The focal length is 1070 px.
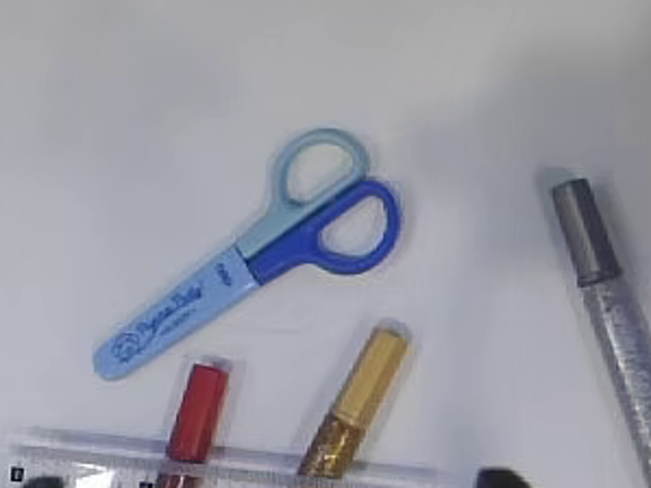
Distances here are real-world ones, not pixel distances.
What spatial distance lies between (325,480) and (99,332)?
0.104 m

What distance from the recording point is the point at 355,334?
0.357 m

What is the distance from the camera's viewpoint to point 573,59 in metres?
0.351

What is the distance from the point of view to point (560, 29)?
0.354 metres

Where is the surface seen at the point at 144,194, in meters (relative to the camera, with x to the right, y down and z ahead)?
(-0.066, -0.018, 0.388)

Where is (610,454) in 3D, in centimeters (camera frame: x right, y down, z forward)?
(8.7, 6.4, 33.0)

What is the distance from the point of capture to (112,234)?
389 mm

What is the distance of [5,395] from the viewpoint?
1.286ft

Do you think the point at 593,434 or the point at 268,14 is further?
the point at 268,14

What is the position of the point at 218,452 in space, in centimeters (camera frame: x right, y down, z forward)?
(-3.7, 7.2, 36.5)

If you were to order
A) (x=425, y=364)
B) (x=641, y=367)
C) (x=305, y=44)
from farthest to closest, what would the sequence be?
(x=305, y=44), (x=425, y=364), (x=641, y=367)

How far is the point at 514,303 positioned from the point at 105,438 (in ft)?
0.499

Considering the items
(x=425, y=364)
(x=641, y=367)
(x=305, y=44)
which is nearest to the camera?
(x=641, y=367)

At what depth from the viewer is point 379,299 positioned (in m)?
0.357

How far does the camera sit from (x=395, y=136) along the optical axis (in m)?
0.364

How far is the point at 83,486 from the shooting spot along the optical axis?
1.231 feet

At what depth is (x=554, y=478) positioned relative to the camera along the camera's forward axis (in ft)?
1.092

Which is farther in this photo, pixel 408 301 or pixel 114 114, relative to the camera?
pixel 114 114

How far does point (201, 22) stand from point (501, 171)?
0.124m

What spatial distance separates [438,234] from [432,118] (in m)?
0.039

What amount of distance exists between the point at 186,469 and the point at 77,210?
10.7 centimetres

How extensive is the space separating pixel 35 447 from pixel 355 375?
0.417 feet

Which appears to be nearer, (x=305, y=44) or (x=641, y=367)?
(x=641, y=367)
